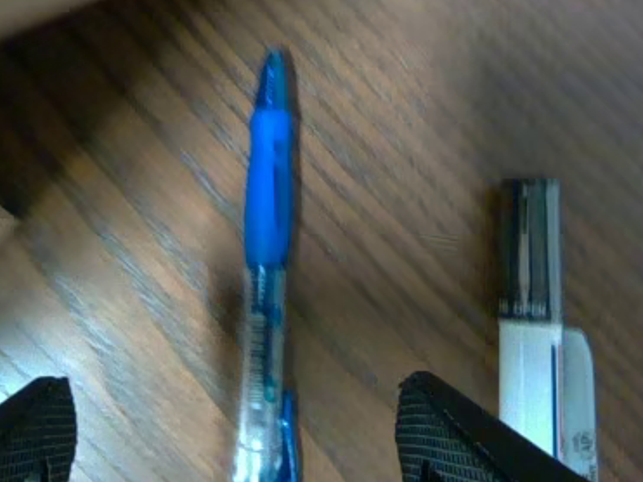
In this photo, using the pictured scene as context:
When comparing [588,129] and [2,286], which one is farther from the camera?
[588,129]

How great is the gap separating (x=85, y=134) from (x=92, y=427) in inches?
3.06

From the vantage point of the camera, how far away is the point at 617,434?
0.175m

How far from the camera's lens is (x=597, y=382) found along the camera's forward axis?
174 millimetres

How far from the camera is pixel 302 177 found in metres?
0.156

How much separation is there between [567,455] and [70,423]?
12.3 centimetres

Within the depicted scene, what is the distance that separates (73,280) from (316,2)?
10.2 centimetres

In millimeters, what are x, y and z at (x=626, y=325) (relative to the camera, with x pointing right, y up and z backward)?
(85, -23, -176)

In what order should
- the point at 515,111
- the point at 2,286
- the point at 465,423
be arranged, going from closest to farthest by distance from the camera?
the point at 465,423, the point at 2,286, the point at 515,111

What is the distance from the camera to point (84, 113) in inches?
5.62

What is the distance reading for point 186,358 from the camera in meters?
0.148

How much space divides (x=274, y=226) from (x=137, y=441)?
0.220ft

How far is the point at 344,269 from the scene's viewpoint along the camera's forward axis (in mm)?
158

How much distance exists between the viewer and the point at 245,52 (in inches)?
6.02

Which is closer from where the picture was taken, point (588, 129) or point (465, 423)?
point (465, 423)

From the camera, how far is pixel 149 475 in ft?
0.476

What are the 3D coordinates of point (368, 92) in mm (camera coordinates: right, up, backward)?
(13, 42, -161)

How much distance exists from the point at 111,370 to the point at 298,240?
0.061m

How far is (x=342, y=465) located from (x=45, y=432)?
0.308 ft

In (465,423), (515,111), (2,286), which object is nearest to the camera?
(465,423)

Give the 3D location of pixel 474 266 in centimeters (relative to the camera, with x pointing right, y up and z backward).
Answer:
(4.1, -0.7, -16.7)

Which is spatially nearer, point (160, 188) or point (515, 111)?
point (160, 188)

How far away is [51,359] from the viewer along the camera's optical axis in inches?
5.50
